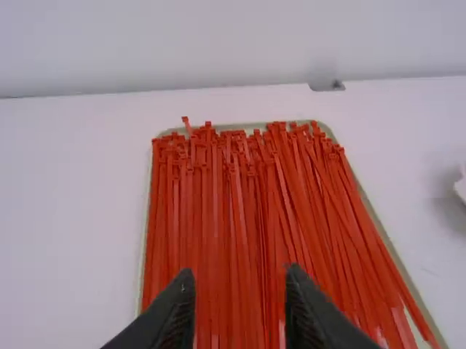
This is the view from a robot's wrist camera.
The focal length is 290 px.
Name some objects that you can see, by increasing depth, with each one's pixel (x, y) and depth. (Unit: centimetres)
red zip tie: [239, 338]; 24.0 cm
red zip tie: [147, 299]; 25.9 cm
red zip tie: [158, 279]; 27.1 cm
red zip tie: [220, 251]; 29.1 cm
red zip tie: [175, 240]; 29.8 cm
red zip tie: [272, 225]; 31.2 cm
red zip tie: [183, 215]; 31.7 cm
red zip tie: [169, 214]; 31.8 cm
white object: [74, 171]; 36.8 cm

